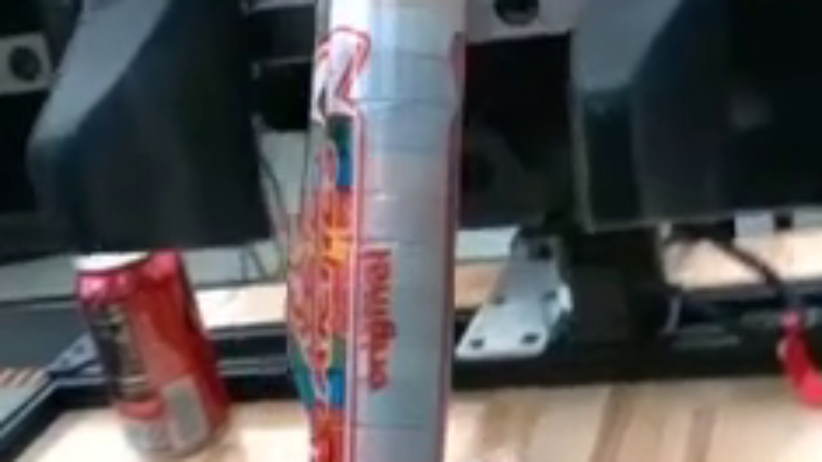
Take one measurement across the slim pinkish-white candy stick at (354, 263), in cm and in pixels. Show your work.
Actual size ~ 1.6 cm
Edges: (293, 258), (453, 273)
Size in the image = sqrt((453 - 293)**2 + (273 - 258)**2) = 161 px
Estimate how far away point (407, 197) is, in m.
0.103
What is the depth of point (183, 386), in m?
0.641
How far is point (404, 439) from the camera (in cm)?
10.4
